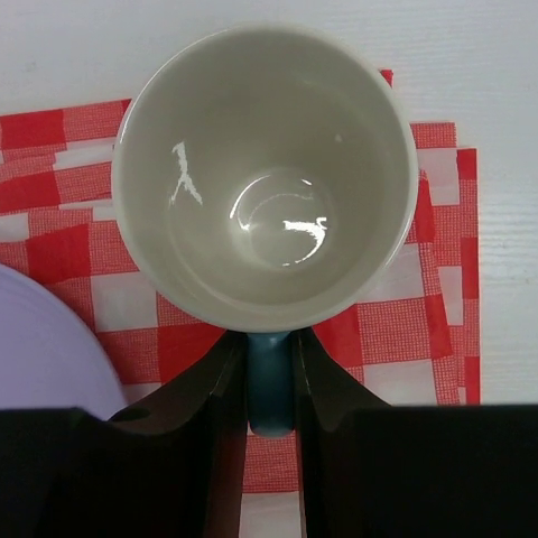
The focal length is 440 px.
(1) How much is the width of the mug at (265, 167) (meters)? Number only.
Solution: 0.078
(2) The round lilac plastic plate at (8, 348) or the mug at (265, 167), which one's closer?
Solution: mug
